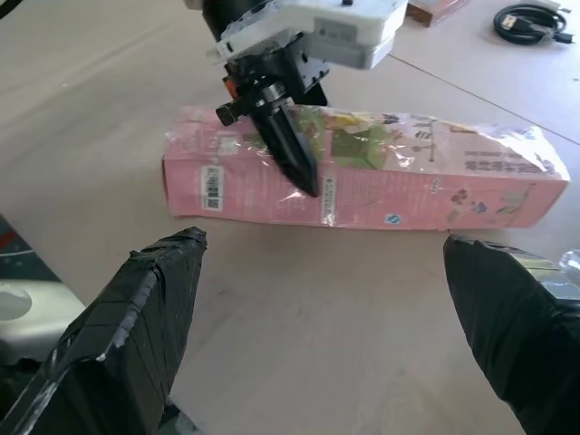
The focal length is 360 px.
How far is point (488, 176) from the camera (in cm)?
21.2
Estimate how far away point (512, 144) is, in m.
0.220
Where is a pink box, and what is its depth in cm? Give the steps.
Pixel: (397, 171)
Opposite edges: (164, 157), (569, 181)
Apparent size = √((569 − 164)² + (181 − 157)²) = 406 px
True size ≈ 24.2 cm
Distance from the camera = focal length × true size / apparent size = 360 × 24.2 / 406 = 21.5 cm
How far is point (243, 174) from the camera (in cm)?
22.2
